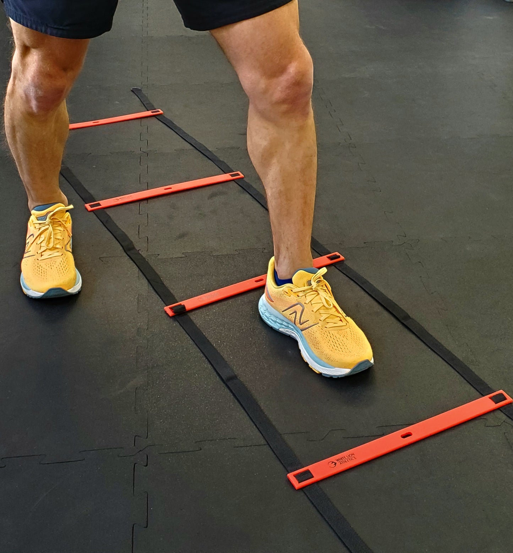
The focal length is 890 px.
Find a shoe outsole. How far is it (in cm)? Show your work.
Location: (296, 335)
Edge pixels: (258, 308), (350, 375)
Apparent size = √((350 − 258)² + (375 − 308)²) = 114 px
Physical size ≈ 24.2 cm
Depth = focal length × physical size ÷ apparent size = 890 × 24.2 ÷ 114 = 188.9 cm
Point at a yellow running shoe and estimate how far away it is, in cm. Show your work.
Location: (315, 323)
Edge pixels: (267, 274), (361, 370)
Apparent size = √((361 − 267)² + (370 − 274)²) = 134 px
Physical size ≈ 28.3 cm
Depth = focal length × physical size ÷ apparent size = 890 × 28.3 ÷ 134 = 188.0 cm
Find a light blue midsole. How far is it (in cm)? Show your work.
Location: (289, 325)
Edge pixels: (258, 302), (343, 370)
Apparent size = √((343 − 258)² + (370 − 302)²) = 109 px
Physical size ≈ 23.5 cm
Depth = focal length × physical size ÷ apparent size = 890 × 23.5 ÷ 109 = 191.9 cm
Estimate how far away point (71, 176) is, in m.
2.552
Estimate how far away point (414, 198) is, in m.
2.442
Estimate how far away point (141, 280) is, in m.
2.089
